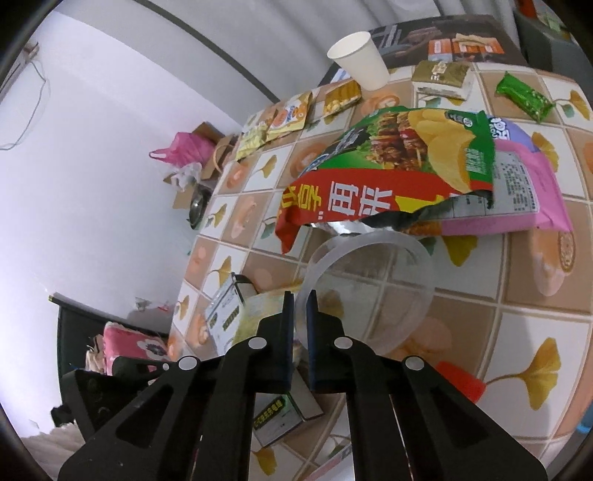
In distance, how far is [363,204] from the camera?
114 millimetres

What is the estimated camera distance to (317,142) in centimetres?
31.4

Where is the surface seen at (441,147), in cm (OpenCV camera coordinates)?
(7.8, -5.3, 10.1)

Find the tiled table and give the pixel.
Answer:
(519, 266)

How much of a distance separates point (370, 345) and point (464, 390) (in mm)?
86

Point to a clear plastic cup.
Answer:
[370, 288]

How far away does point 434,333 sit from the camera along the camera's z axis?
0.133 m

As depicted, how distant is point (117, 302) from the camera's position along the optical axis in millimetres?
1121

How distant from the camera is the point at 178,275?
1452 millimetres

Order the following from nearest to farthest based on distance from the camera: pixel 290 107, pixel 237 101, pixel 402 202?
pixel 402 202 → pixel 290 107 → pixel 237 101

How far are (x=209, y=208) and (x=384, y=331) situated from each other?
1.432ft

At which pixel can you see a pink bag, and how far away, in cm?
(181, 149), 106.1 cm

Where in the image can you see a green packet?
(523,97)

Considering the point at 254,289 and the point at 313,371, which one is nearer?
the point at 313,371

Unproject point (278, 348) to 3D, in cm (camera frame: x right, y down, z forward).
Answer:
(-0.8, 4.0, 7.9)

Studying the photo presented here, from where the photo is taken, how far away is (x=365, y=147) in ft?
0.423

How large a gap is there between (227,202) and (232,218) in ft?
0.197

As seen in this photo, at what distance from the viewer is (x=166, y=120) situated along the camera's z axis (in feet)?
3.491

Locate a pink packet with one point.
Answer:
(519, 197)

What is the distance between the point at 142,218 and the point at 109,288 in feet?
1.752

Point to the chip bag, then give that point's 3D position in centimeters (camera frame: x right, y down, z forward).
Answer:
(389, 167), at (4.8, -4.0, 11.2)

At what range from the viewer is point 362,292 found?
0.596ft

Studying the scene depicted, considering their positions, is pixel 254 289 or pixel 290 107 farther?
pixel 290 107
